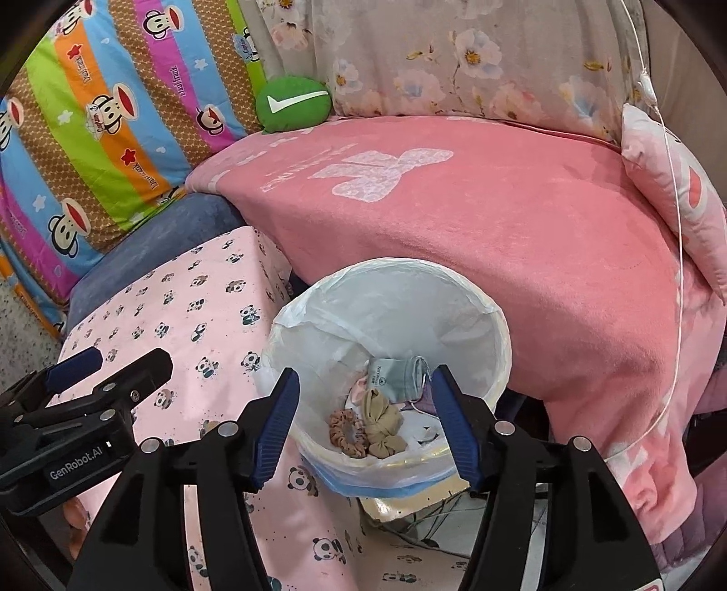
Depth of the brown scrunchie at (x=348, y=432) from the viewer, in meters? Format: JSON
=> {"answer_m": 0.360}
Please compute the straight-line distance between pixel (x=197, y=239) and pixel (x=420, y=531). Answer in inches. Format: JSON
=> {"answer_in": 44.5}
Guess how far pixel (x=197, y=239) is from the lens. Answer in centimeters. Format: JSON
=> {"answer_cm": 73.1}
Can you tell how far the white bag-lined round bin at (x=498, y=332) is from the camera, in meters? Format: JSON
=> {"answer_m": 0.247}
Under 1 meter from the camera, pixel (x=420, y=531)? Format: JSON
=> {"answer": true}
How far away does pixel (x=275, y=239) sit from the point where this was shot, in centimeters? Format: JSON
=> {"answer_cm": 62.9}
